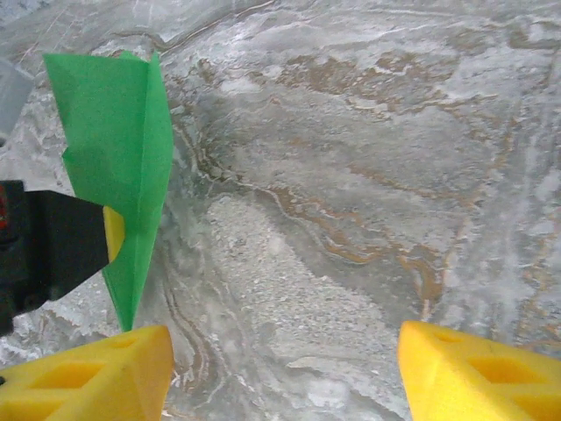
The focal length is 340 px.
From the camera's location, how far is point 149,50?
0.338 metres

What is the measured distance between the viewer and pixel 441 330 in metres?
0.084

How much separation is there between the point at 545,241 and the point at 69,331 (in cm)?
34.8

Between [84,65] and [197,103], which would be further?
[197,103]

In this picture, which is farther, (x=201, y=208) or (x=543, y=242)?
(x=201, y=208)

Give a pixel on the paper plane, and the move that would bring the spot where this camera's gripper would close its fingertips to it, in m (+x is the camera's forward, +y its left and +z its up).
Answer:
[118, 149], offset (0.137, 0.111, 0.077)

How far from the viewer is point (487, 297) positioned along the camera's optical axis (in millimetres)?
172

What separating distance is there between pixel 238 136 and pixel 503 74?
176 millimetres

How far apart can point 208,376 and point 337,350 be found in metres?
0.092

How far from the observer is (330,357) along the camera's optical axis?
0.197m

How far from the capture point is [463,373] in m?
0.063

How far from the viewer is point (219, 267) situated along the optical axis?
0.244 meters

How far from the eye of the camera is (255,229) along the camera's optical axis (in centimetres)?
23.8

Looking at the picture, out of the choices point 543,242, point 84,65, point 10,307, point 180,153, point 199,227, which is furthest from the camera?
point 180,153

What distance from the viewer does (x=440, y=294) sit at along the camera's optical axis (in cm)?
18.1

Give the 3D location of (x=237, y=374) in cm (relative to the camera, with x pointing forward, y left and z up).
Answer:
(21.9, 2.9, -10.5)

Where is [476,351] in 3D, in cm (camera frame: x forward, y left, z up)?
(7.2, -4.1, -3.0)

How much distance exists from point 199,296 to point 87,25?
0.362 m
